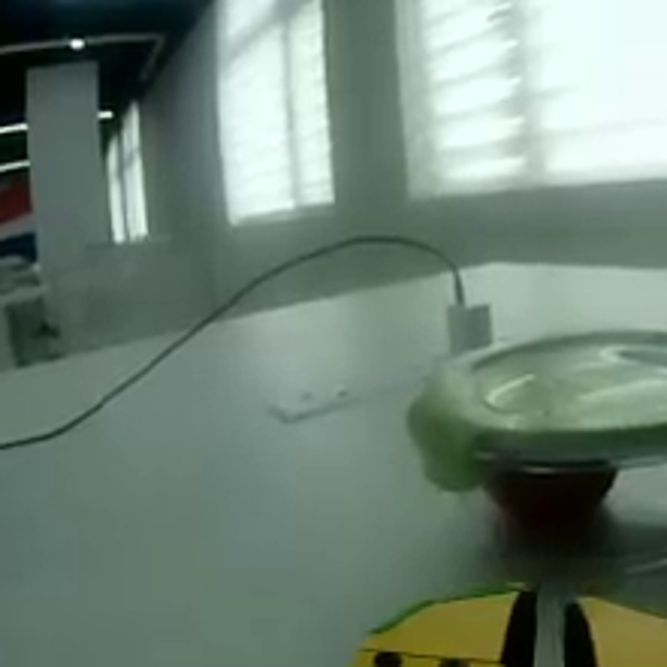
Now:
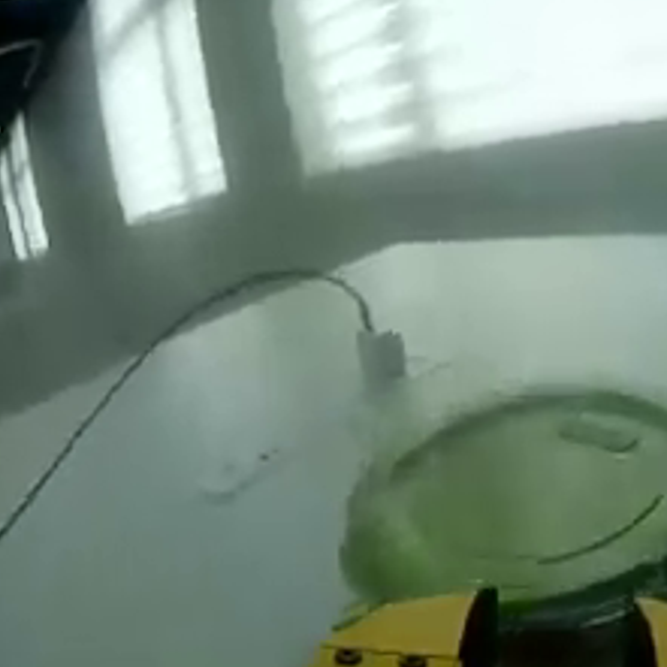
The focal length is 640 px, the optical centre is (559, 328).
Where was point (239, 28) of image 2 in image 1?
[363, 47]
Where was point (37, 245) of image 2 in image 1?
[137, 231]
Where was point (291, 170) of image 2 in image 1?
[398, 190]
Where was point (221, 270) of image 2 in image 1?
[317, 278]
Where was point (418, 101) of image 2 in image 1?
[528, 135]
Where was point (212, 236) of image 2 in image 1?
[312, 245]
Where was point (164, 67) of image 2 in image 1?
[285, 77]
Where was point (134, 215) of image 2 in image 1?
[238, 216]
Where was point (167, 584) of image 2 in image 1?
[229, 475]
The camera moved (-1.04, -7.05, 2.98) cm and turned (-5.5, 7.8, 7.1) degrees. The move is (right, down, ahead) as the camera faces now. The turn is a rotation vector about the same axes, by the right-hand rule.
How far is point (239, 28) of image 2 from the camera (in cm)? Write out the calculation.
Same point in image 1: (363, 47)
Lens distortion: too large to triangulate
Depth ≈ 212.5 cm
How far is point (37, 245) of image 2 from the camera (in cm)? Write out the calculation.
Same point in image 1: (137, 231)
Lens distortion: too large to triangulate
Depth ≈ 407.8 cm
